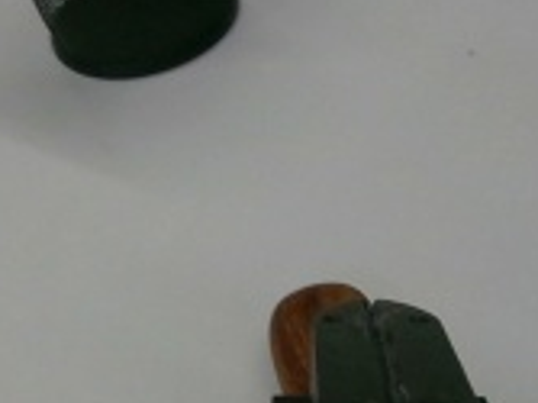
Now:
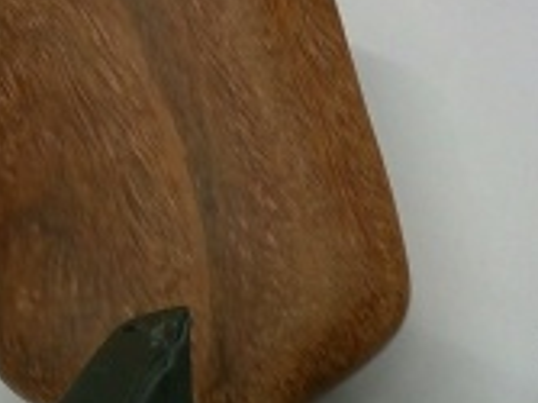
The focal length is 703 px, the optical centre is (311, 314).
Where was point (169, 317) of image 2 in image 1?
on the gripper
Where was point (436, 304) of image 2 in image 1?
out of view
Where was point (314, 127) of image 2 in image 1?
out of view
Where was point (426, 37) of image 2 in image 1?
out of view
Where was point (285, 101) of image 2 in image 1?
out of view
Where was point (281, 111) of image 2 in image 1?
out of view
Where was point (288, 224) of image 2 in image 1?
out of view
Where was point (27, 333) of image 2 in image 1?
out of view
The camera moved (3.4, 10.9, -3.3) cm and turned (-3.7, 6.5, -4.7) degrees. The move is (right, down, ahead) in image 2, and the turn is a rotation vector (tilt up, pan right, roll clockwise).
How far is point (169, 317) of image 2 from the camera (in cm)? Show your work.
Match in image 1: it moves with the camera, so can't triangulate
Estimated depth ~ 9.2 cm
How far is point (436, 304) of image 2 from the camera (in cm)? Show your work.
Match in image 1: out of view, so can't triangulate
Estimated depth ~ 17.1 cm
